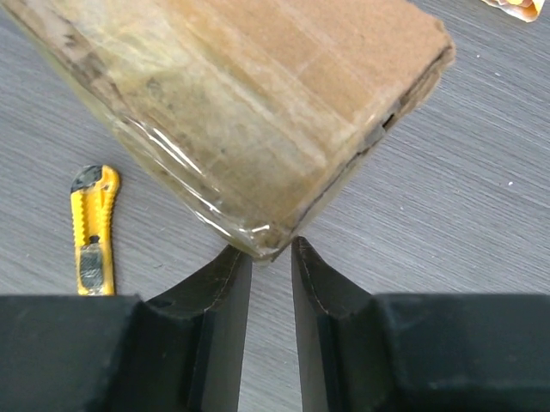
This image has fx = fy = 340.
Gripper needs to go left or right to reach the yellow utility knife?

Left

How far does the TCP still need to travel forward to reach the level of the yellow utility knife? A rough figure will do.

Roughly 8 centimetres

